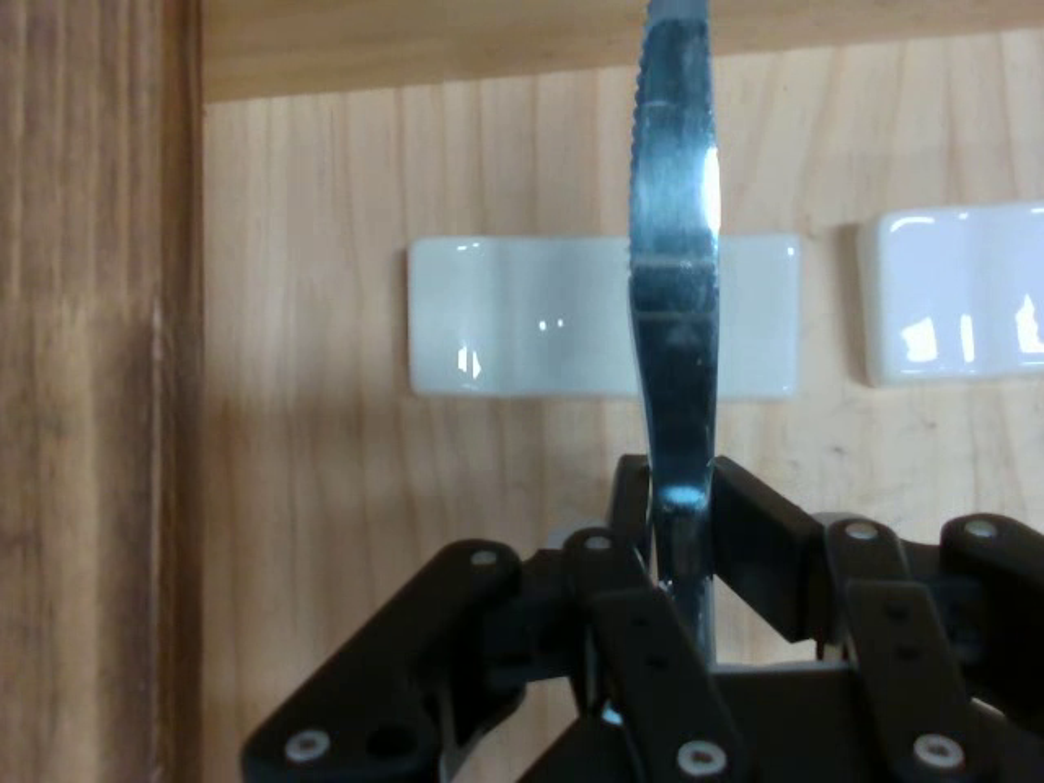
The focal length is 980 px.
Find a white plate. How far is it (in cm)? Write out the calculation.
Pixel: (951, 276)
Opposite edges: (949, 209), (961, 377)
Size in pixels = √((961 − 949)² + (377 − 209)²) = 168 px
Physical size ≈ 4.2 cm
Distance from the camera = focal length × physical size ÷ size in pixels = 980 × 4.2 ÷ 168 = 24.5 cm
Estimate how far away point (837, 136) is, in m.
0.270
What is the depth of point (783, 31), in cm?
26.7
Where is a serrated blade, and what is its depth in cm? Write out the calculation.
Pixel: (676, 196)
Opposite edges: (633, 331), (716, 331)
Size in pixels = 716 − 633 = 83 px
Physical size ≈ 1.3 cm
Distance from the camera = focal length × physical size ÷ size in pixels = 980 × 1.3 ÷ 83 = 15.3 cm
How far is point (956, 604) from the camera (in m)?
0.145
